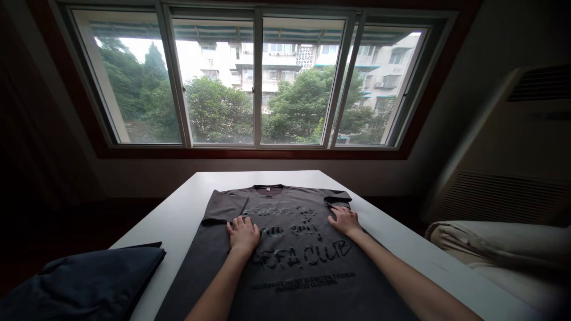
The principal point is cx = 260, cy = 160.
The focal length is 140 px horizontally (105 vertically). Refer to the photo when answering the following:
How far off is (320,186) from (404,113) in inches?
62.17

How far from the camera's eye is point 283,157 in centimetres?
159.5

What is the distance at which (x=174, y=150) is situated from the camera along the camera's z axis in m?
1.440

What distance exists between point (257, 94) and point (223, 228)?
1.300m

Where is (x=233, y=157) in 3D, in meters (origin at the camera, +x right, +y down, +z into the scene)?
(-0.286, -0.035, 1.460)

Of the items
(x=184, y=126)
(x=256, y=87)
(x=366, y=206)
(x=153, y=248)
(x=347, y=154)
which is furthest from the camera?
(x=347, y=154)

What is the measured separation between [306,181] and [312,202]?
23.5 cm

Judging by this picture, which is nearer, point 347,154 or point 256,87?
point 256,87

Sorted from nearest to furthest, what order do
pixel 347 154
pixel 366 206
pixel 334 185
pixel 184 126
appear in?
1. pixel 366 206
2. pixel 334 185
3. pixel 184 126
4. pixel 347 154

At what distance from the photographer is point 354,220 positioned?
455 millimetres

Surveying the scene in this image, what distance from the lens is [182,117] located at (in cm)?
130.6

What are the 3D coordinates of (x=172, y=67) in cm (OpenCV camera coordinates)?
(-70.5, -97.9, 111.2)

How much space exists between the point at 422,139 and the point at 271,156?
164.6 cm

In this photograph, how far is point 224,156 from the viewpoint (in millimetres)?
1447

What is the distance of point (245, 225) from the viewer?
0.434 m

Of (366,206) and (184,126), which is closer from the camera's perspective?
(366,206)

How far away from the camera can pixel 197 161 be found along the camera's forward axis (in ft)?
4.826

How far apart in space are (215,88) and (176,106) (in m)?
6.188

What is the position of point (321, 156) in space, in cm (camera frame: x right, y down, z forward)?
(71.8, -4.5, 163.8)

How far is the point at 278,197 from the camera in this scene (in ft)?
2.136

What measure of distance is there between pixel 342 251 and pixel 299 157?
4.438 ft

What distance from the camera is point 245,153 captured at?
145.2 cm

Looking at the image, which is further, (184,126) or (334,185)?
(184,126)
